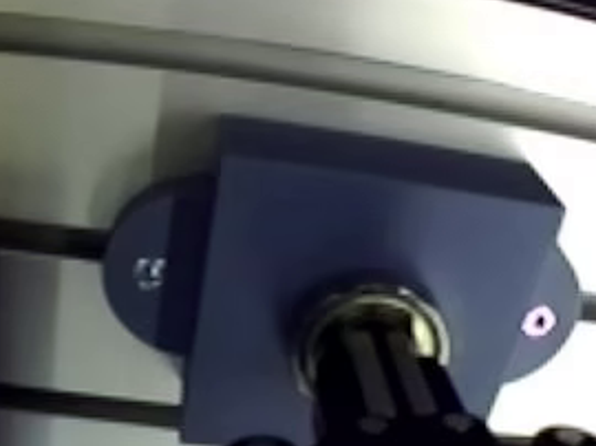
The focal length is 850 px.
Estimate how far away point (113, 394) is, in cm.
22.5
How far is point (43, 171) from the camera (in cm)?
19.2
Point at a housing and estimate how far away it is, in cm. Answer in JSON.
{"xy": [277, 224], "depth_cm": 17.2}
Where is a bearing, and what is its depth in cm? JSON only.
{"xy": [369, 296], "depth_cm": 17.5}
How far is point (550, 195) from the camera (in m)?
0.175
